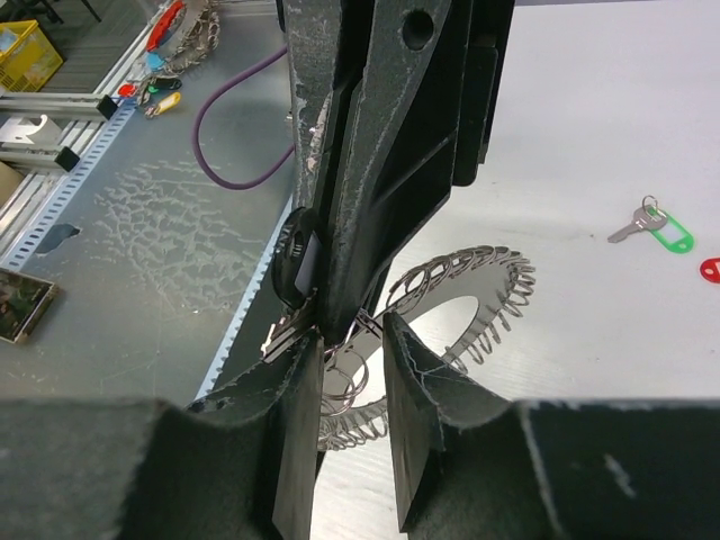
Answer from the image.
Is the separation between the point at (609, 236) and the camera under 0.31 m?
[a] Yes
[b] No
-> b
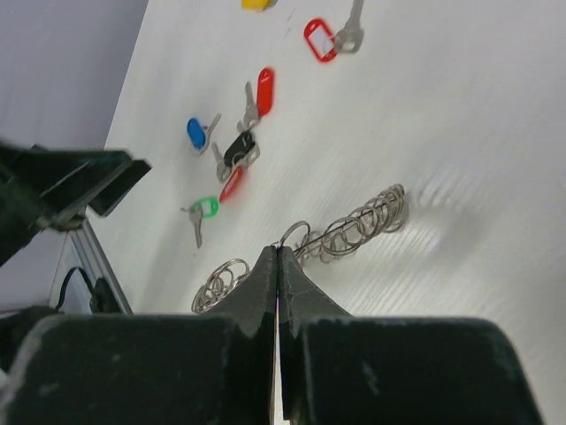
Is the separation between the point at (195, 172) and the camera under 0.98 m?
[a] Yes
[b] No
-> a
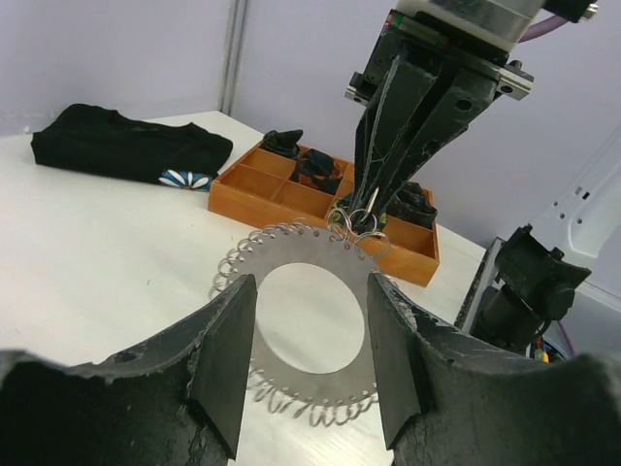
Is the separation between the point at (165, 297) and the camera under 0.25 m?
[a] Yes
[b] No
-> b
